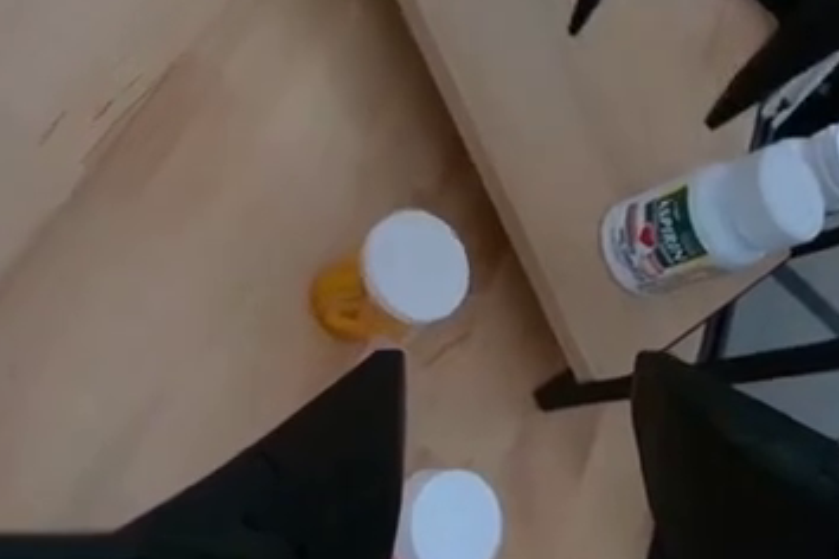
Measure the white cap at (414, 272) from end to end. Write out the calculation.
Physical span ≈ 4.5 cm
Edges: (414, 211), (414, 323)
Span in pixels = 323 − 211 = 112 px
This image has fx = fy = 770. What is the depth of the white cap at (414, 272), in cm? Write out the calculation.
Distance = focal length × physical span / span in pixels = 770 × 4.5 / 112 = 30.9 cm
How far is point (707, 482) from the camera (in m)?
0.081
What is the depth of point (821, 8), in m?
0.240
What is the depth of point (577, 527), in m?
0.393
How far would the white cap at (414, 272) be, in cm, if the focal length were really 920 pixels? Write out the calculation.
Distance = focal length × physical span / span in pixels = 920 × 4.5 / 112 = 37.0 cm
